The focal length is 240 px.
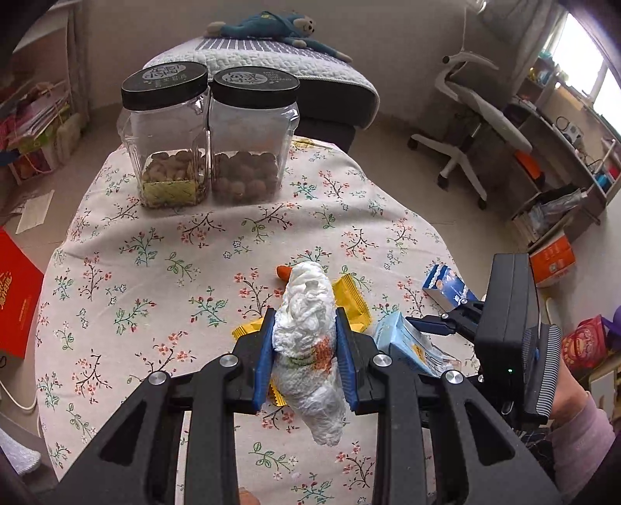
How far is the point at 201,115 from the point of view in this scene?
0.619 ft

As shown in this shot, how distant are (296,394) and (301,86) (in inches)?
21.12

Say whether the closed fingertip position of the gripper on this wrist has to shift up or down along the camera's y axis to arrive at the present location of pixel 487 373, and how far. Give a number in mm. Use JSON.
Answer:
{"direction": "down", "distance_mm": 30}

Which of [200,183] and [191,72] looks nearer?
[191,72]

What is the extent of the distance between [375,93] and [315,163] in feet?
0.984

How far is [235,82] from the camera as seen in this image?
17.7cm

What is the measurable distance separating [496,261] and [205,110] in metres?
0.277

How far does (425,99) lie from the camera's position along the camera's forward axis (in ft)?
3.491

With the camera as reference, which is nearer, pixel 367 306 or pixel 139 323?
pixel 139 323

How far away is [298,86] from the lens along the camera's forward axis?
0.639ft

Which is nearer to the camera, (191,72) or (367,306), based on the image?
(191,72)

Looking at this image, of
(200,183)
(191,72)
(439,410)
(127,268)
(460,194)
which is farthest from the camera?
(460,194)

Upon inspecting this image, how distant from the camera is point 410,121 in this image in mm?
1215

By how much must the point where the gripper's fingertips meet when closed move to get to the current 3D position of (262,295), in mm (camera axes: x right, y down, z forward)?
(-44, 4, 110)

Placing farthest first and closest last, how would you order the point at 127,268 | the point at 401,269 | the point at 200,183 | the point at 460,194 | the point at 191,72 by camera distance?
1. the point at 460,194
2. the point at 401,269
3. the point at 200,183
4. the point at 127,268
5. the point at 191,72

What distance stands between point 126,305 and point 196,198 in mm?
152

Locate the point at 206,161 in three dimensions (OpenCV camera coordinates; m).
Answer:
(-0.114, -0.110, 0.243)

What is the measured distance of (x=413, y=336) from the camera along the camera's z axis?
216 mm

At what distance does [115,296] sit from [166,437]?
215 mm

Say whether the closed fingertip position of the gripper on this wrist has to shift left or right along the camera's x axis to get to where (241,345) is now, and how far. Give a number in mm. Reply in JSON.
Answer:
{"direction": "left", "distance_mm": 25}

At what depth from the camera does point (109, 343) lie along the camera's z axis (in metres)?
0.165

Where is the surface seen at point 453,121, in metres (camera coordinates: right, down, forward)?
(0.883, -0.812, 1.065)

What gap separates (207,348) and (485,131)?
1.767 metres

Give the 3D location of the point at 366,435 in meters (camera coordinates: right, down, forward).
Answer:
(0.060, 0.175, 0.183)

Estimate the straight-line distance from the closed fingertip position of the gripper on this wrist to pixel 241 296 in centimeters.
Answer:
12.1

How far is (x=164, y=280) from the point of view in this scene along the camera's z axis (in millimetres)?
217

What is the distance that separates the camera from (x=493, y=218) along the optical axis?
105.9 cm
